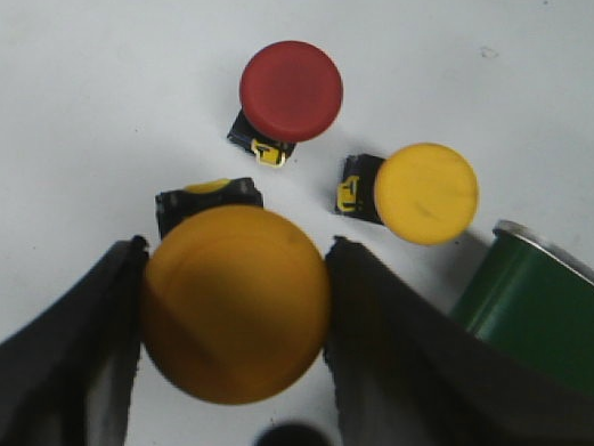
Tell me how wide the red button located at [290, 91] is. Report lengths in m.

About 0.037 m

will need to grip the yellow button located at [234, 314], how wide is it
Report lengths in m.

About 0.038 m

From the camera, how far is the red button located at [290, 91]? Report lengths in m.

About 0.205 m

